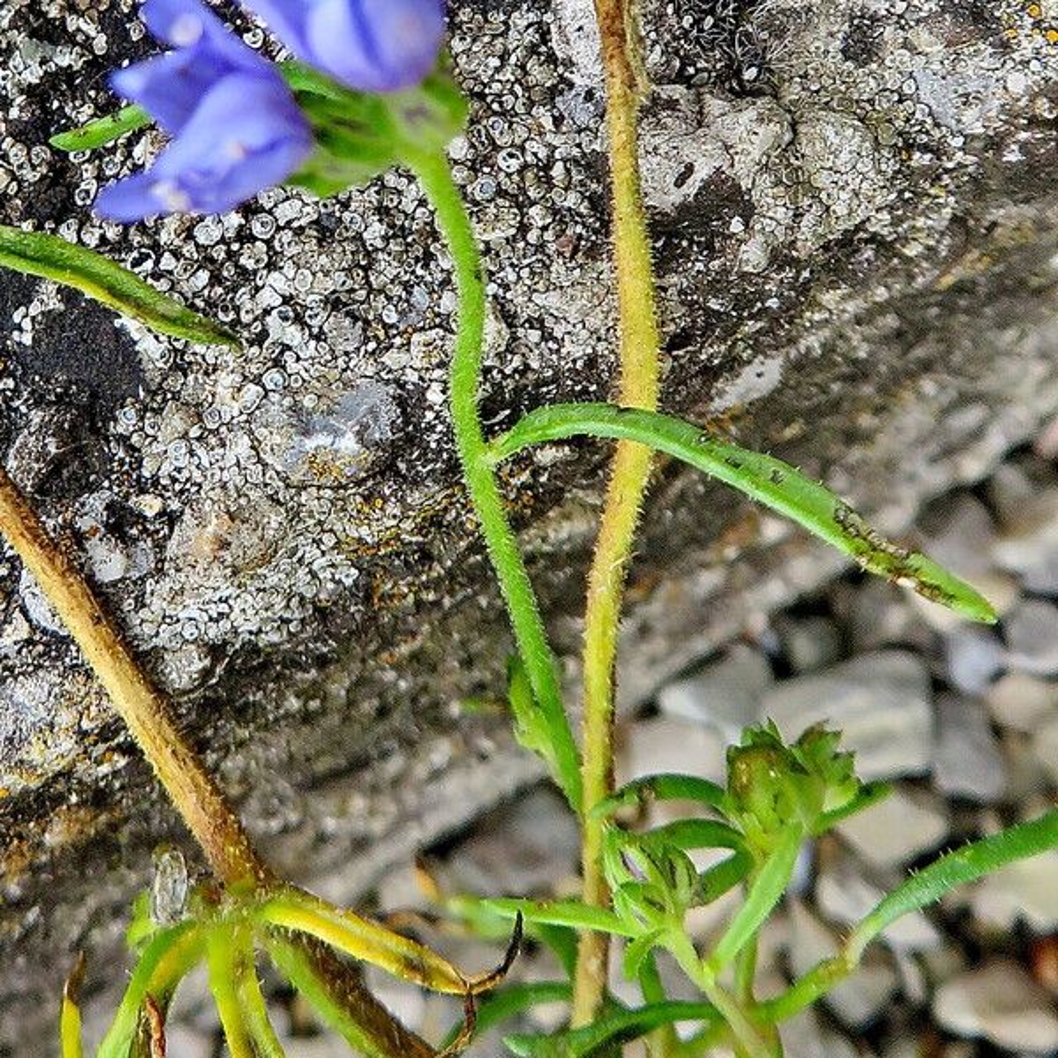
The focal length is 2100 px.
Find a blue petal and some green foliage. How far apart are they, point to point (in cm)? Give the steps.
Blue petal: pixel (237, 145), depth: about 13.8 cm
Green foliage: pixel (755, 485), depth: about 15.7 cm
Gap across the image: about 4.2 cm
Depth gap = 15.7 - 13.8 = 1.9 cm
Total distance = sqrt(gap across the image^2 + depth gap^2) = sqrt(4.2^2 + 1.9^2) = 4.6 cm
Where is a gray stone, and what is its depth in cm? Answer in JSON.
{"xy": [864, 711], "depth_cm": 23.8}
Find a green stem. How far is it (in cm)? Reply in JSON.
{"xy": [484, 471], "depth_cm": 17.2}
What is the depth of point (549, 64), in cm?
18.3
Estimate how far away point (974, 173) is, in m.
0.192
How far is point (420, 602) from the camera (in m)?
0.206
